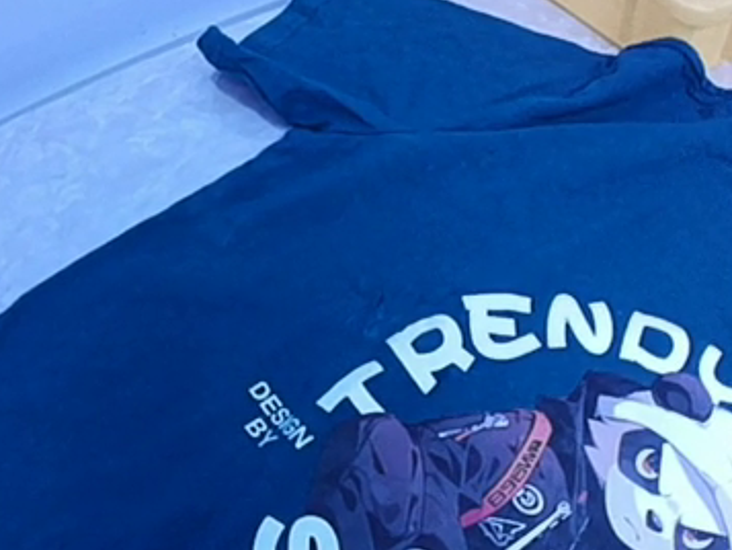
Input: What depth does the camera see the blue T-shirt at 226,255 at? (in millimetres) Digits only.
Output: 307
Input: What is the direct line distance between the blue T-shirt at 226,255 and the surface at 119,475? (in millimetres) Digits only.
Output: 107
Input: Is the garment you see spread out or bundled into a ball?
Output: Spread out, with some creases
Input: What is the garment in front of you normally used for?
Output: It is worn on the upper body as clothing.
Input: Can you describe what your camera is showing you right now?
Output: A dark blue T-shirt is lying on a pale surface, with a sleeve toward the top of the view. It has light lettering and a cartoon panda-like character printed on it, partly cut off by the edge of the view. A yellowish object is partly visible in the top right corner.
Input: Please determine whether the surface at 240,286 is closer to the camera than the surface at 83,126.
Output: yes
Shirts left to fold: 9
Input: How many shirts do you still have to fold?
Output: I still have 9 shirts to fold.
